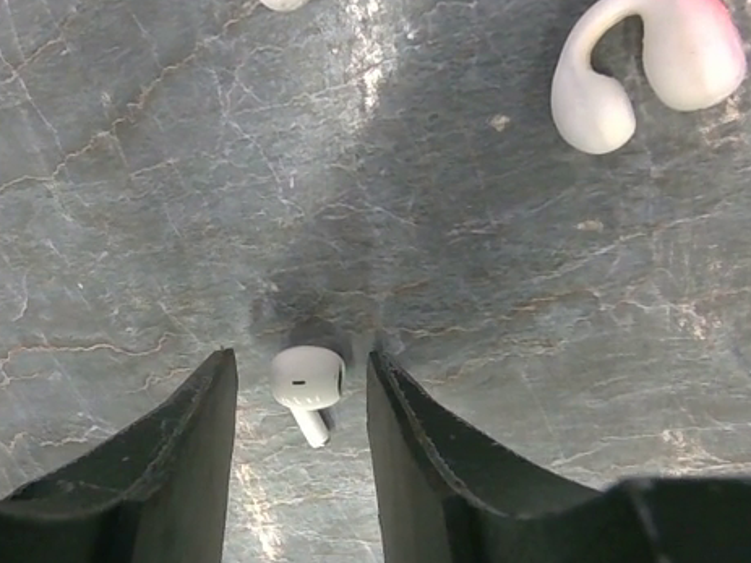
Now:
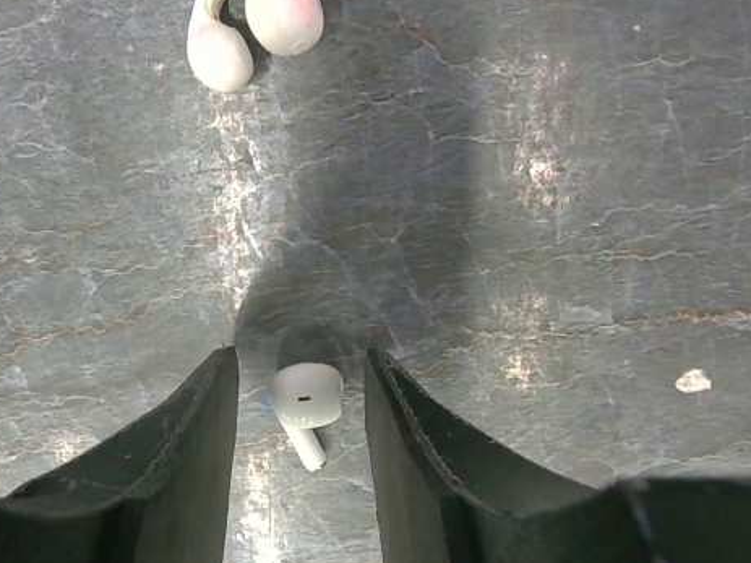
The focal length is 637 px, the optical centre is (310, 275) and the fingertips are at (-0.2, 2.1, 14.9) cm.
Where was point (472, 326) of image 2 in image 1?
out of view
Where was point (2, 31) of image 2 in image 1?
[319, 91]
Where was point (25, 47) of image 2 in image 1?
[343, 107]
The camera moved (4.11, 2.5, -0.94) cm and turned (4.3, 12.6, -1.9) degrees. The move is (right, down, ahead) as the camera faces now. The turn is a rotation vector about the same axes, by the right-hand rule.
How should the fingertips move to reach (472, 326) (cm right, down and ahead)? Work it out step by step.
Same point in image 1: out of view, so can't triangulate
Depth ≈ 14.5 cm
Right of the camera = (x − centre x) × depth / focal length = (472 − 310) × 14.5 / 637 = 3.7 cm
Down from the camera = (y − centre y) × depth / focal length = (326 − 275) × 14.5 / 637 = 1.2 cm
From the fingertips = (right, down, depth) − fingertips = (3.7, 1.2, 14.5) − (-0.2, 2.1, 14.9) = (3.9, -0.9, -0.4) cm
If I closed now, would that point be between the fingertips? maybe
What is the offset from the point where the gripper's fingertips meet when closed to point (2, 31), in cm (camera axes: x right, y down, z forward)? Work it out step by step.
Same point in image 1: (319, 91)
Lens distortion: small
Corrected for the turn = (319, 91) rotated by (-4.3, -12.6, 1.9) degrees = (184, 137)
Shift in x = 184 − 2 = 182 px
Pixels from centre = 184 − 310 = -126 px
Depth = (focal length × move right − pixels from centre × move ahead) / shift = (637 × 4.11 − (-126) × (-0.94)) / 182 = (2618.07 − 118.44) / 182 = 2499.63 / 182 = 13.7 cm
Right of the camera = (x − centre x) × depth / focal length = (2 − 310) × 13.7 / 637 = -6.6 cm
Down from the camera = (y − centre y) × depth / focal length = (31 − 275) × 13.7 / 637 = -5.2 cm
From the fingertips = (right, down, depth) − fingertips = (-6.6, -5.2, 13.7) − (-0.2, 2.1, 14.9) = (-6.4, -7.3, -1.2) cm
If I closed now, would that point be between the fingertips? no
